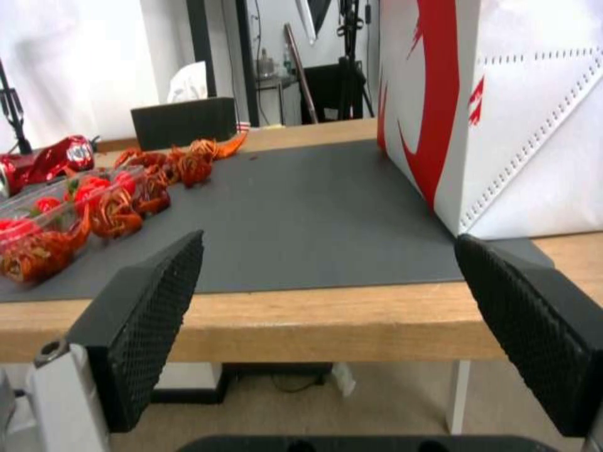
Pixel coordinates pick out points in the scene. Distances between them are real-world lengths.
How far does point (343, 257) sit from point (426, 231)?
71 millimetres

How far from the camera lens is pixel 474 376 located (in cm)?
107.4

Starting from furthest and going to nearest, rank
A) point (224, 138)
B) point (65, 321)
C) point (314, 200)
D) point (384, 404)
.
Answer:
point (384, 404)
point (224, 138)
point (314, 200)
point (65, 321)

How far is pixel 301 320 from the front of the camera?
17.2cm

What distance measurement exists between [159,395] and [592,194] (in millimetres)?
1285

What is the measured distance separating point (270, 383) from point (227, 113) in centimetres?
77.5

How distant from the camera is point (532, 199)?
0.679 ft

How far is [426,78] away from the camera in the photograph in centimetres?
25.4

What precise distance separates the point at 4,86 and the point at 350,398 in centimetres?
118.6

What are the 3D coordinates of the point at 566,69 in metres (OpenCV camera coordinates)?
(0.165, -0.073, 0.187)

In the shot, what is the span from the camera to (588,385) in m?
0.07

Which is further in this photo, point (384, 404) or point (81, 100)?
point (384, 404)

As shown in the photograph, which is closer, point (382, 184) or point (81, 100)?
point (382, 184)

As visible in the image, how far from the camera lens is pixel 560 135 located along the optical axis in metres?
0.20

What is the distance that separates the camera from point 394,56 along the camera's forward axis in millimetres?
326

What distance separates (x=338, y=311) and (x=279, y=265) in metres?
0.07

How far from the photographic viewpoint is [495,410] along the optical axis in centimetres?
96.2

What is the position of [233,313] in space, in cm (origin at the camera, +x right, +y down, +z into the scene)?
(-4.2, 4.1, 18.6)

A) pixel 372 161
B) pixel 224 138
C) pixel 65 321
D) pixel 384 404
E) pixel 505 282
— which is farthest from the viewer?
pixel 384 404

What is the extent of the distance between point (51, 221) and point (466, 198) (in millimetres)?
358

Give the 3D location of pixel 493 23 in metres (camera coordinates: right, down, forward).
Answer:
(0.116, -0.092, 0.181)

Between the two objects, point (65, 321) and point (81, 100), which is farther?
point (81, 100)

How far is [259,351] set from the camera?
0.18 metres
